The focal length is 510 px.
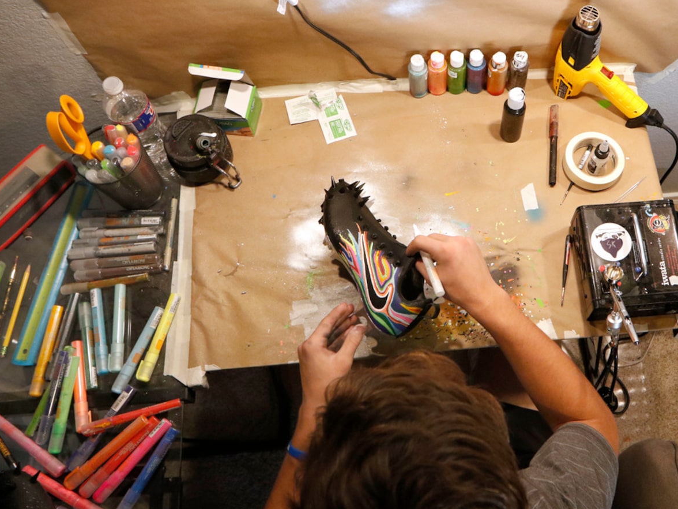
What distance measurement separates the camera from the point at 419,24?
979 mm

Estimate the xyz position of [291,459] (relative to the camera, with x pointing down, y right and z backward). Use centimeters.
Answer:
(34, -8, -83)

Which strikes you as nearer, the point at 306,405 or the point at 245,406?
the point at 306,405

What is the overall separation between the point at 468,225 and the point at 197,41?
0.65 metres

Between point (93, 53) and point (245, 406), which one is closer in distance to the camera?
point (93, 53)

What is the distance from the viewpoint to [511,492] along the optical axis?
1.87 feet

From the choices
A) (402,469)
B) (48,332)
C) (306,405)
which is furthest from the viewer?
(48,332)

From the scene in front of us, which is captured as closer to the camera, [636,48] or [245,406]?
[636,48]

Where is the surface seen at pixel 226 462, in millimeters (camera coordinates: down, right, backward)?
(612, -331, -1505)

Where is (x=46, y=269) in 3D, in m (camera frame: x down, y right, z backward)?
(0.03, -0.59, -1.05)

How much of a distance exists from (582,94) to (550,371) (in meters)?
0.60

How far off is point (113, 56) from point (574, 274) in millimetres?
1006

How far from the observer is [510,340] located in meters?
0.82

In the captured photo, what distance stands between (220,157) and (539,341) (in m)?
0.69

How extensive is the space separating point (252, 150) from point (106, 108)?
1.02 ft

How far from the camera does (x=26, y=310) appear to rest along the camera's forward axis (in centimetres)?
105

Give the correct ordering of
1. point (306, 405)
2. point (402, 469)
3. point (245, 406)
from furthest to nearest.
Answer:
point (245, 406), point (306, 405), point (402, 469)

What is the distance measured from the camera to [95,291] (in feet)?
3.35

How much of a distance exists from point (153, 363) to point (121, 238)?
27 cm

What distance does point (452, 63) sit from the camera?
1016 mm

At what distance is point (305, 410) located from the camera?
0.84 meters

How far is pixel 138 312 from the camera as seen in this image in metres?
1.02

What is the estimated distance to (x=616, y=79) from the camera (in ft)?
3.22
